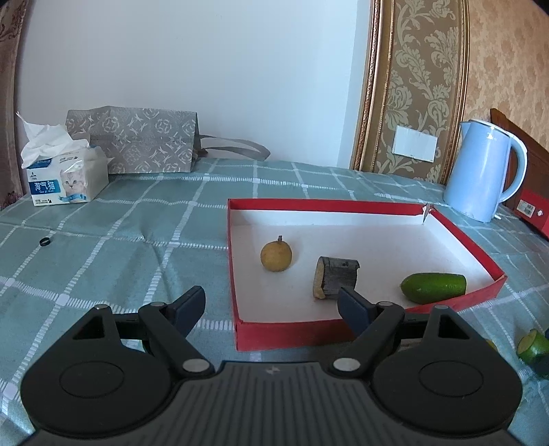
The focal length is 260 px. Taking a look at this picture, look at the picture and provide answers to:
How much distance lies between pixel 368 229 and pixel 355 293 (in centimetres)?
23.4

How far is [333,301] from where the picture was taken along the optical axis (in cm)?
21.6

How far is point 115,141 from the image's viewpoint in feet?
1.33

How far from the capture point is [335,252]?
0.935 feet

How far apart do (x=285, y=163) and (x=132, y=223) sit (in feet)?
1.32

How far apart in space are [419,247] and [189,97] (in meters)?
0.70

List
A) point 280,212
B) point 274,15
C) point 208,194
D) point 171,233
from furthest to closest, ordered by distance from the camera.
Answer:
point 274,15
point 208,194
point 280,212
point 171,233

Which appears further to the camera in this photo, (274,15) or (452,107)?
(452,107)

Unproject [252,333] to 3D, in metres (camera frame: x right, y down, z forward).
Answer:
(-0.012, 0.067, 0.154)

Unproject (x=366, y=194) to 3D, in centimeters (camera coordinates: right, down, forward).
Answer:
(19.0, -6.9, 48.6)

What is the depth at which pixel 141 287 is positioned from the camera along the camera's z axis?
204 millimetres

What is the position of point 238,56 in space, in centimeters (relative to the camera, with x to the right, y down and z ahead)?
(-9.4, -50.0, 61.7)

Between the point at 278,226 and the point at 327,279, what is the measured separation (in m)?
0.14

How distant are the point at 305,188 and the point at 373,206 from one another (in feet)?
0.49

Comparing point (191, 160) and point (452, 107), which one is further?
point (452, 107)

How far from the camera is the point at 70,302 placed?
0.550 ft

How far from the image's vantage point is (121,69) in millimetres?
579

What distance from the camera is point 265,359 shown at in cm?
16.2

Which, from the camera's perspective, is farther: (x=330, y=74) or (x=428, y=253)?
(x=330, y=74)

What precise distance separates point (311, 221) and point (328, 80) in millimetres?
569

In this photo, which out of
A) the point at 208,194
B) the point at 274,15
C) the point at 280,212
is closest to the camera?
the point at 280,212

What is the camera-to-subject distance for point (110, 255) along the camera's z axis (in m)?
0.23

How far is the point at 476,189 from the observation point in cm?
45.4
